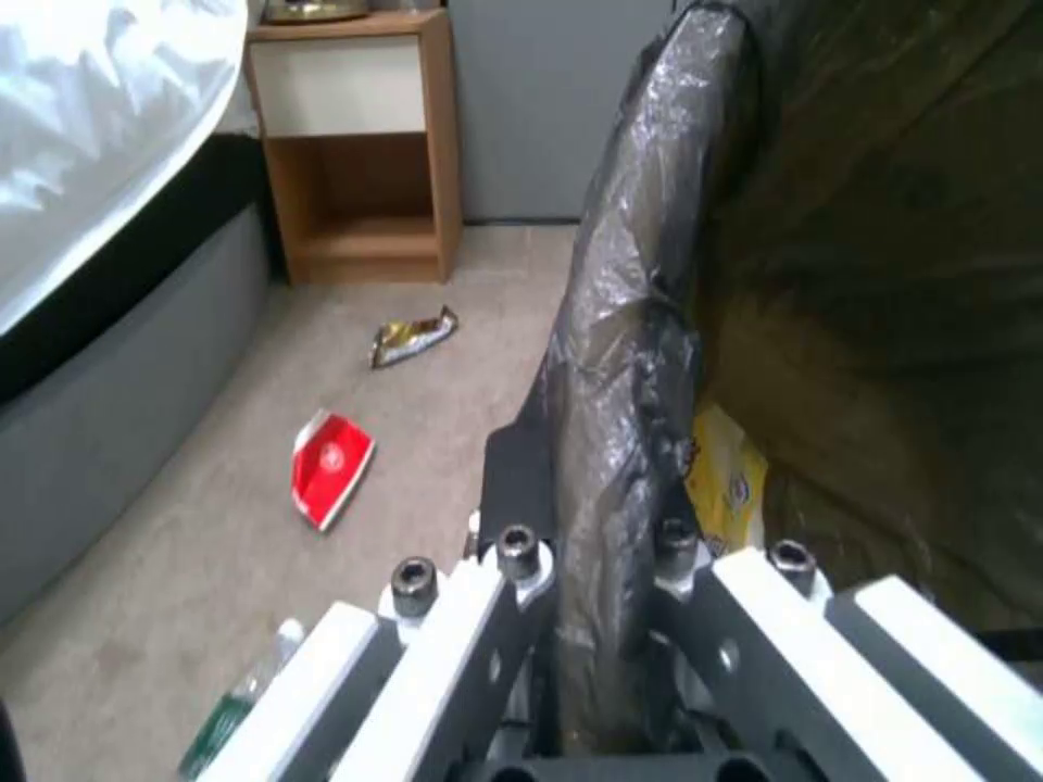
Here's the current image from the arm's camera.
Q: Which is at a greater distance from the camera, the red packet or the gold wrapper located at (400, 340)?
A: gold wrapper
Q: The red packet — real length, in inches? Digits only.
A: 5.6
